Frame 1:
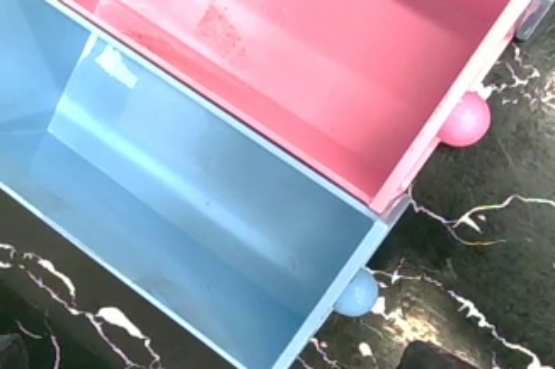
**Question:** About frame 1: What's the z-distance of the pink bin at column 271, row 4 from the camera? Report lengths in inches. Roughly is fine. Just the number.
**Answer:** 11

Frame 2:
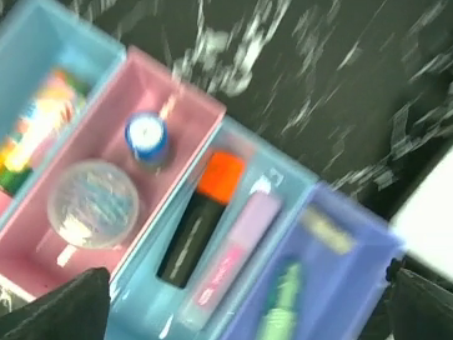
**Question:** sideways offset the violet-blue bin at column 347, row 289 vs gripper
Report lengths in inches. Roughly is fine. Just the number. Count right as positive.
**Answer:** +3

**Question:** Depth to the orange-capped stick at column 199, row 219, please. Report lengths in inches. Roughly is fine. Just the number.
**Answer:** 14

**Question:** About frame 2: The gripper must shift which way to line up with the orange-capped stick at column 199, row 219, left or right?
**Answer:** left

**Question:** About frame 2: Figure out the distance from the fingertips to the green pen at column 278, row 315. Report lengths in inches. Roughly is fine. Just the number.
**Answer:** 9

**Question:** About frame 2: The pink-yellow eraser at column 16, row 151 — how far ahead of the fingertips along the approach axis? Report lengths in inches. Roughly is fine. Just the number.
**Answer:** 7

